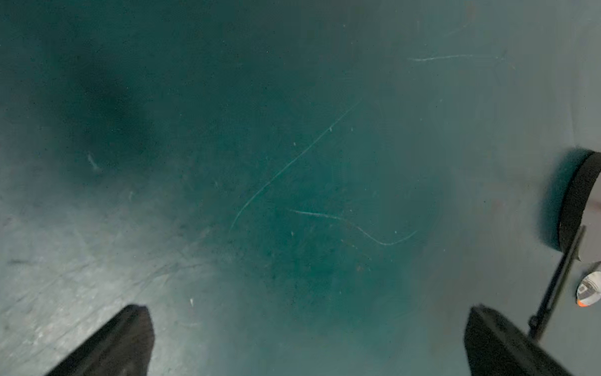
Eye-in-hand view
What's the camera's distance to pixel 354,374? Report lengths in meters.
About 0.248 meters.
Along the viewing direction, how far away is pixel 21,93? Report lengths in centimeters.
Around 10.9 centimeters.
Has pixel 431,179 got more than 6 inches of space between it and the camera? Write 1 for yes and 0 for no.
1
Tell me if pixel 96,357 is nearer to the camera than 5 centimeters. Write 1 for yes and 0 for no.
0
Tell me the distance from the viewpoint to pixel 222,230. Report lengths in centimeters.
I'd estimate 16.3 centimeters.
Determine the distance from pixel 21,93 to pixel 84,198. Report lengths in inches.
I'd say 1.5 inches.
